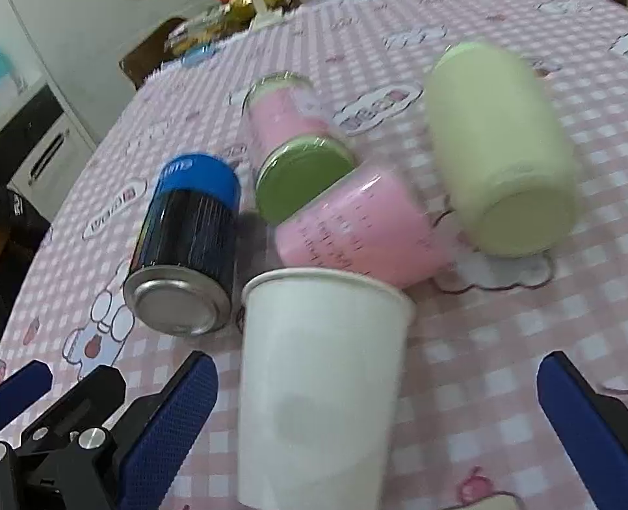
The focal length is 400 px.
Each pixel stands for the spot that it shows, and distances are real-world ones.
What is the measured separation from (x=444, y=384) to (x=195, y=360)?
11.4cm

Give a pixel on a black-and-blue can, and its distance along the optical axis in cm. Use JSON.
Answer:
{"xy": [186, 243], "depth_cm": 21.5}

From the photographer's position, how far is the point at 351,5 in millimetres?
614

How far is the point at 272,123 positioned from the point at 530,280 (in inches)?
7.03

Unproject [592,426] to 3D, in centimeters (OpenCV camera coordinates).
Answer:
(6.2, 4.0, 6.9)

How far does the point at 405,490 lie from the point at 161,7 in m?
1.44

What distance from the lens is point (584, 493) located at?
0.366 ft

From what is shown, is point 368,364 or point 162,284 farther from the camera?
point 162,284

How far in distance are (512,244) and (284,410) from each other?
0.13 m

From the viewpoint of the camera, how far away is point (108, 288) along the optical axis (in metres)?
0.32

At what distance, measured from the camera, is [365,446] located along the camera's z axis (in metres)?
0.13

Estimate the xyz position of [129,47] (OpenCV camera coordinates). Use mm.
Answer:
(-689, -722, 1191)

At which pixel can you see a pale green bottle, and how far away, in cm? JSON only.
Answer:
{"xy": [501, 165], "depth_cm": 15.6}

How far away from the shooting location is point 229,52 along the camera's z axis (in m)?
0.66

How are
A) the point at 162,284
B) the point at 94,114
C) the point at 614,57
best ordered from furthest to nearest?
the point at 94,114, the point at 614,57, the point at 162,284

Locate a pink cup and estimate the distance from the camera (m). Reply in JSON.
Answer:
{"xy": [358, 230], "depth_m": 0.174}

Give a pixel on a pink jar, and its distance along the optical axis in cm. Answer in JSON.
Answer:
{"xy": [293, 145], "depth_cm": 21.8}

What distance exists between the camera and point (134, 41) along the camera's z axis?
1175 millimetres

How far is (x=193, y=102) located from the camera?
535 millimetres

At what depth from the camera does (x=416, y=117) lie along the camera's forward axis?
0.31 meters

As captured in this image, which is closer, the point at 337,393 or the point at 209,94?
the point at 337,393
